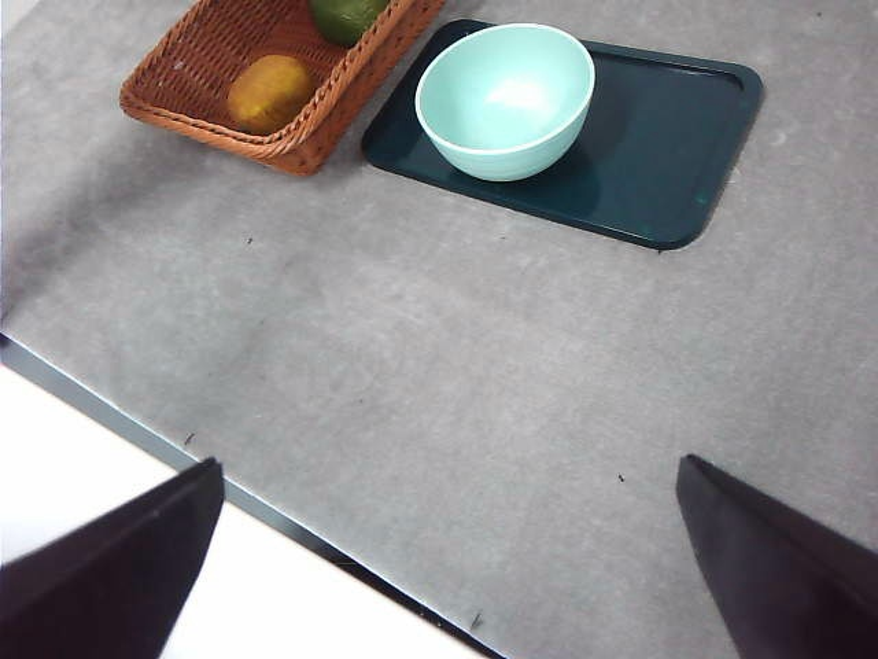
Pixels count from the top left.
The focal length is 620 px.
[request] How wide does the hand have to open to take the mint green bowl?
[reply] 0.120 m
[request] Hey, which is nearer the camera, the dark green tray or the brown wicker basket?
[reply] the dark green tray
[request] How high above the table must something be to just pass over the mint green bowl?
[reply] 0.058 m
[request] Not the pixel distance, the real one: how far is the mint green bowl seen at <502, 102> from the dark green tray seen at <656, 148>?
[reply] 0.119 m
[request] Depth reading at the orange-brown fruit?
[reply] 0.473 m
